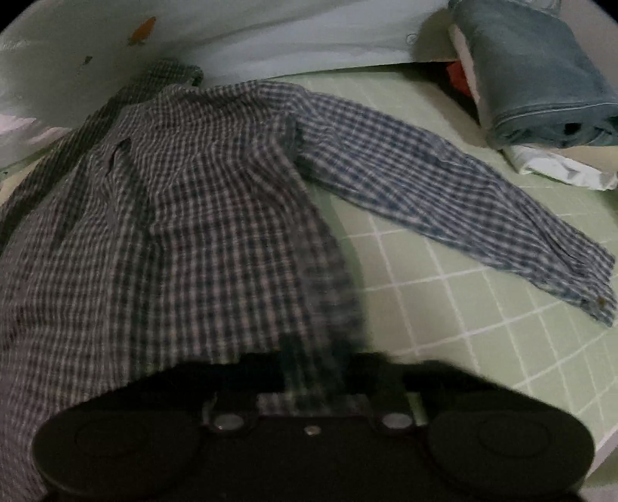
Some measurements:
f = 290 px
Depth estimate for the mat seen at <483, 309>, please. In cm, please. No need to be exact. Answer in a sentence. Answer: The depth is 18 centimetres.
For the spot at <407, 120> and the spot at <192, 291>, which is farther from the camera? Answer in a sentence. Answer: The spot at <407, 120> sits farther back.
From the camera's point of view, is the spot at <515, 68> or the spot at <552, 179> farther away? Answer in a sentence. Answer: The more distant is the spot at <552, 179>.
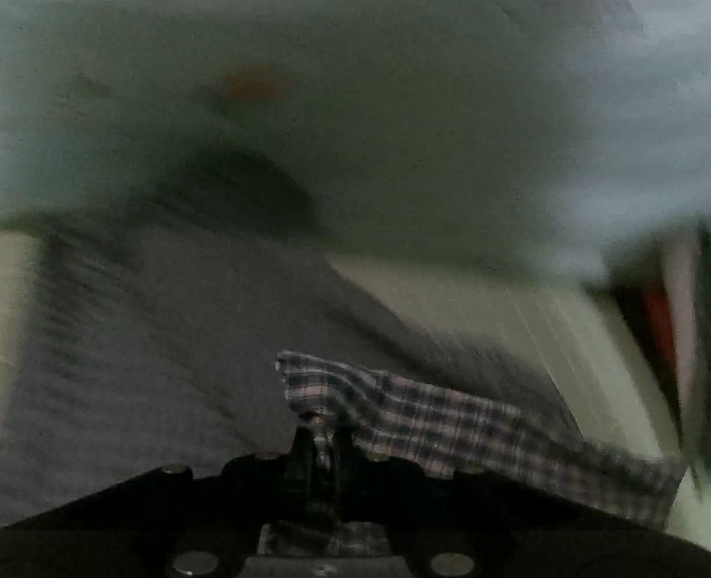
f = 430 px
Depth estimate for the spot at <436, 80>, please. In cm, please. No need to be exact. Answer in a sentence. Answer: The depth is 27 centimetres.
For the spot at <135, 232> and the spot at <652, 371>, which is farther from the camera? Answer in a sentence. Answer: The spot at <652, 371> sits farther back.
From the camera's point of view, is the spot at <642, 155> or the spot at <102, 10> farther away? Answer in a sentence. Answer: The more distant is the spot at <642, 155>.
